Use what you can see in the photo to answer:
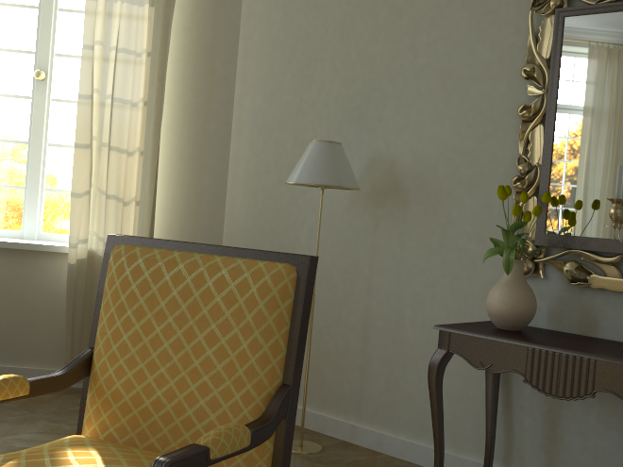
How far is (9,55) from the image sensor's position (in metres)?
5.46

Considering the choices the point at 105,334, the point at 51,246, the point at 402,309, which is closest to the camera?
the point at 105,334

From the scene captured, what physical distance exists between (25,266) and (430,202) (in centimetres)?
259

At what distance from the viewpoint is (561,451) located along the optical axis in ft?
11.8

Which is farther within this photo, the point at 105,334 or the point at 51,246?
the point at 51,246

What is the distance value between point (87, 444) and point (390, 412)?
7.83 ft

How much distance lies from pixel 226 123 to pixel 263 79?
38cm

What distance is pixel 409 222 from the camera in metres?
4.21

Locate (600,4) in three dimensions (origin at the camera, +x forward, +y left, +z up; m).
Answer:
(3.48, -1.22, 0.97)

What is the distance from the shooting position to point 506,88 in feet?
12.6

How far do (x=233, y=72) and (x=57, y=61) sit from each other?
3.94 feet

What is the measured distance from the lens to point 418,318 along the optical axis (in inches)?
163

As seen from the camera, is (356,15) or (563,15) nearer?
(563,15)

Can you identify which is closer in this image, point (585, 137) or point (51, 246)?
point (585, 137)

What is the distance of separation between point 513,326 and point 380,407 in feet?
3.67

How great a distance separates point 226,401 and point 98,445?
0.33 meters

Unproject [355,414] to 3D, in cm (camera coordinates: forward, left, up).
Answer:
(441, -23, -96)

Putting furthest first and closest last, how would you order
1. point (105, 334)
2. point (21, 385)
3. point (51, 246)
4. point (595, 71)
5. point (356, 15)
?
point (51, 246), point (356, 15), point (595, 71), point (105, 334), point (21, 385)

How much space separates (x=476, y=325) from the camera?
3.51 metres

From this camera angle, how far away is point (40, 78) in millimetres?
5369

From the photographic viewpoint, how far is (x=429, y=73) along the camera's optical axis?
4164 mm

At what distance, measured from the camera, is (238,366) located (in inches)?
83.1

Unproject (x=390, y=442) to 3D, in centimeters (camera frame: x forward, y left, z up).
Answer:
(422, -40, -106)
